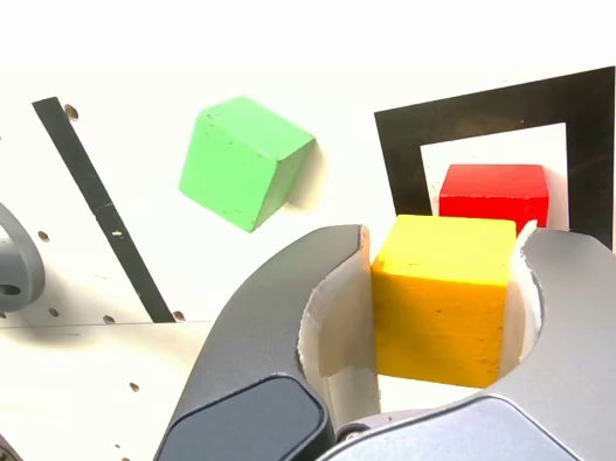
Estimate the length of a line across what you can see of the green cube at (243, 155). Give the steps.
Physical span ≈ 5.4 cm
Opposite edges: (211, 210), (270, 110)
Apparent span = √((270 - 211)² + (210 - 110)²) = 116 px
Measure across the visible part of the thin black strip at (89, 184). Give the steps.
Physical span ≈ 14.9 cm
Opposite edges: (44, 100), (163, 322)
Apparent span = √((163 - 44)² + (322 - 100)²) = 252 px
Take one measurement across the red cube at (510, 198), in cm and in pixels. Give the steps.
Physical span ≈ 4.0 cm
Opposite edges: (440, 198), (549, 198)
Apparent span = 549 - 440 = 109 px
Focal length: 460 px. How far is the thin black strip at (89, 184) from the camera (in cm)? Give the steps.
Depth = focal length × physical span / apparent span = 460 × 14.9 / 252 = 27.2 cm
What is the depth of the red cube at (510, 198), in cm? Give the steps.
Depth = focal length × physical span / apparent span = 460 × 4.0 / 109 = 16.9 cm
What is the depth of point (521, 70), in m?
0.181
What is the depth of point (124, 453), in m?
0.423
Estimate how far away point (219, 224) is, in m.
0.259
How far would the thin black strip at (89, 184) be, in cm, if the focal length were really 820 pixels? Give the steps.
Depth = focal length × physical span / apparent span = 820 × 14.9 / 252 = 48.5 cm
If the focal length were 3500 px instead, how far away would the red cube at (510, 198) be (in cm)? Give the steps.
Depth = focal length × physical span / apparent span = 3500 × 4.0 / 109 = 128.4 cm
